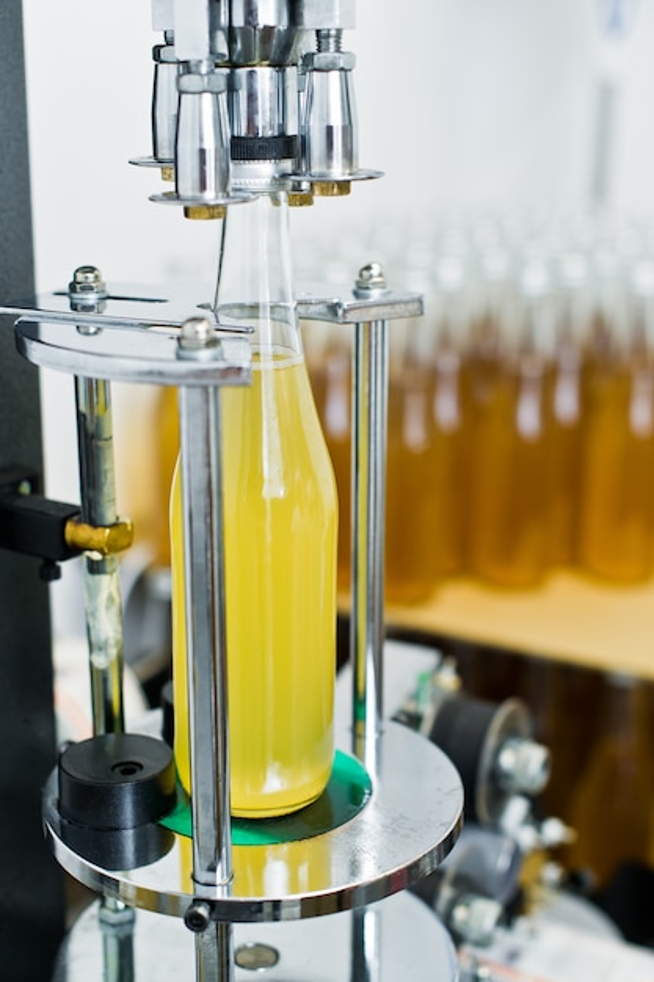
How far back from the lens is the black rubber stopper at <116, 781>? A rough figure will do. Roughly 73 centimeters
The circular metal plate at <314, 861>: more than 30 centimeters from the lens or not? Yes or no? Yes
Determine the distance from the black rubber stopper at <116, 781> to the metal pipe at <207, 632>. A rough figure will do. Roughly 9 centimeters
